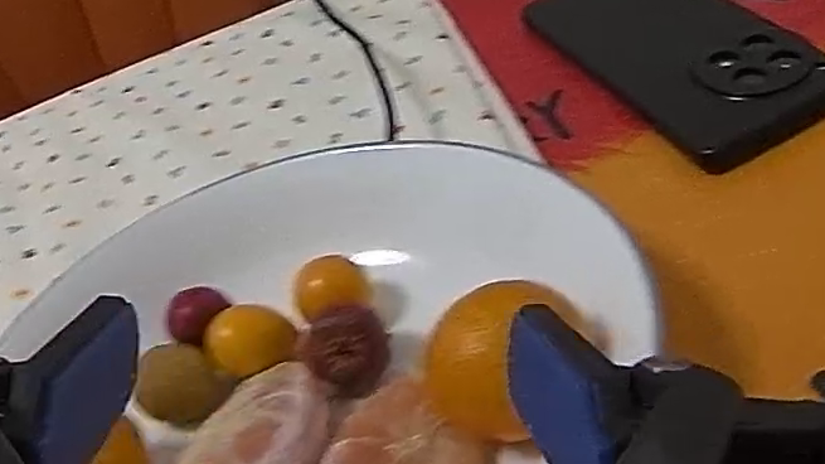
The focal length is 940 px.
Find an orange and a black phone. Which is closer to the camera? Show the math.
Orange: pixel (470, 339), depth: about 22.4 cm
Black phone: pixel (729, 83), depth: about 33.6 cm
Depths: 22.4 < 33.6
Closer to the camera: orange
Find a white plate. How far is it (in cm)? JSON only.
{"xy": [442, 220], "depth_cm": 30.2}
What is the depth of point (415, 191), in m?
0.312
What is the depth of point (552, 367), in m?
0.112
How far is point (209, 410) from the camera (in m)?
0.278
